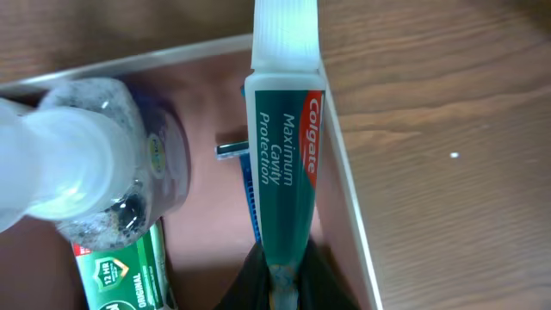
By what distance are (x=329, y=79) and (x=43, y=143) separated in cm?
20.2

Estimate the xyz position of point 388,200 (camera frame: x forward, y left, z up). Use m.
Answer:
(0.245, -0.097, -0.039)

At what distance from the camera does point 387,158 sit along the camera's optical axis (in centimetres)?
24.5

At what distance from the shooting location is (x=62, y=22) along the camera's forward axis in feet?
0.704

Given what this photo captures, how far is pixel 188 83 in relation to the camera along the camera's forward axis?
0.722 feet

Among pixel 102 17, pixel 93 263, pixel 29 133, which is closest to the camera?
pixel 29 133

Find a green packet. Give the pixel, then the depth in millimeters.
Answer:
(120, 275), 188 millimeters

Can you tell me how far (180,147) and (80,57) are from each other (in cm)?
11.2

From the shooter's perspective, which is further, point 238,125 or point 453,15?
point 453,15

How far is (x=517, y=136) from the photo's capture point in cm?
26.0

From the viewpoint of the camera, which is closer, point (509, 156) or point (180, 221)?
point (180, 221)

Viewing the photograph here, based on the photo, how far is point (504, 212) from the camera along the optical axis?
0.258 meters

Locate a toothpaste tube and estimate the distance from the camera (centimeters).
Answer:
[283, 164], 6.5 centimeters

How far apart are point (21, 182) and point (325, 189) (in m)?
0.165

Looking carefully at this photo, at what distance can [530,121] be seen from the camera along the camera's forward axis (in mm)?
262

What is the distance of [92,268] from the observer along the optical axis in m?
0.186

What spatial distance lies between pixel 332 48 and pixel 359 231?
160 millimetres

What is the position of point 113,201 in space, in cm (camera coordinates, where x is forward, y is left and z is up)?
(11.4, 6.8, -1.9)

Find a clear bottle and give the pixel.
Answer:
(94, 171)

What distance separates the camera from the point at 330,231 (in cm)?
22.4
